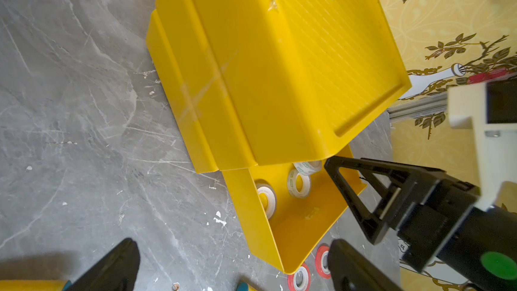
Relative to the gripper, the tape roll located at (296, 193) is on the right.
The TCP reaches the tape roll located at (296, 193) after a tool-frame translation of 9.8 cm to the right, 11.8 cm down and 17.0 cm forward.
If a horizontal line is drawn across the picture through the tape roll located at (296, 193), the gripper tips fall below it.
